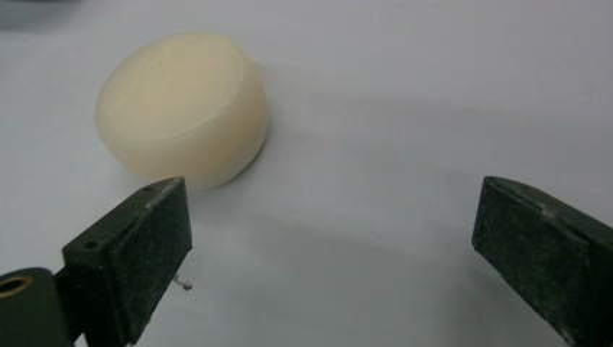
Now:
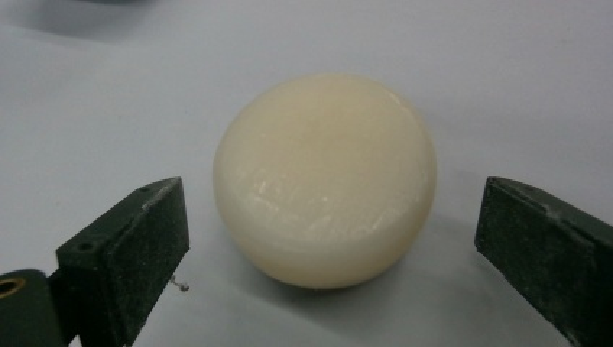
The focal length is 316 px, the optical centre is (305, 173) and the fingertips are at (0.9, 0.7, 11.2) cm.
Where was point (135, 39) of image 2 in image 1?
[66, 31]
